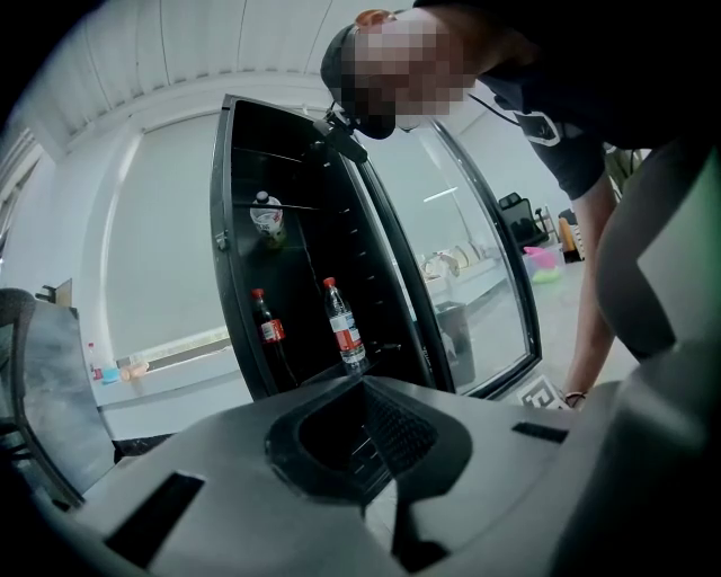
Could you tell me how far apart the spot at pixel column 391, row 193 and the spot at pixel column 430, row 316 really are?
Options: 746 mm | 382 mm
382 mm

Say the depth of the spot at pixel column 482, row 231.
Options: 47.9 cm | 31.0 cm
47.9 cm

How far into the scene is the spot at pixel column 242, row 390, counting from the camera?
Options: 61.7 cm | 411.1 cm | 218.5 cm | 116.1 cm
61.7 cm

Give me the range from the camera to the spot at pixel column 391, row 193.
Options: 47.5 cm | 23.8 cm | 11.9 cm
47.5 cm

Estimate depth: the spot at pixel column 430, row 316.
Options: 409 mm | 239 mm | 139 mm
409 mm

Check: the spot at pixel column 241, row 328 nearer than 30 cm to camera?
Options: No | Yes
Yes

